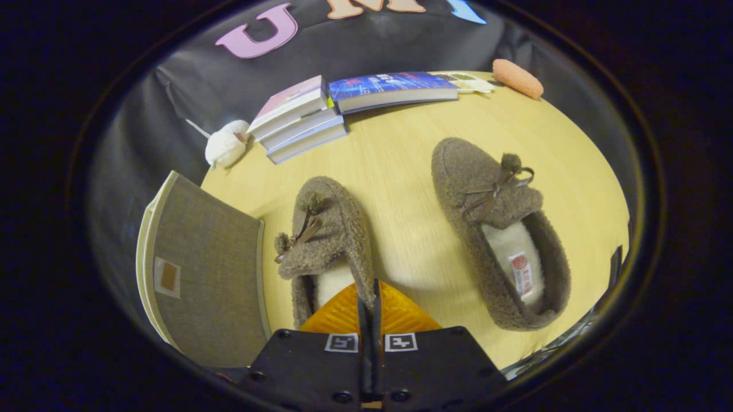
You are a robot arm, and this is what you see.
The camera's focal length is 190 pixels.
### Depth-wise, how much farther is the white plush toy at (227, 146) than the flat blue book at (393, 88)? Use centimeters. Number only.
6.6

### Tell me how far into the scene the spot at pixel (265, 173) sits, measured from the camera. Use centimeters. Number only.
34.7

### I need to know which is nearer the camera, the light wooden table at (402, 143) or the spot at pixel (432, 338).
spot at pixel (432, 338)

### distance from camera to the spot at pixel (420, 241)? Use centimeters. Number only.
20.4

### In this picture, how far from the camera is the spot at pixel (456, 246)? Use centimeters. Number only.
18.9

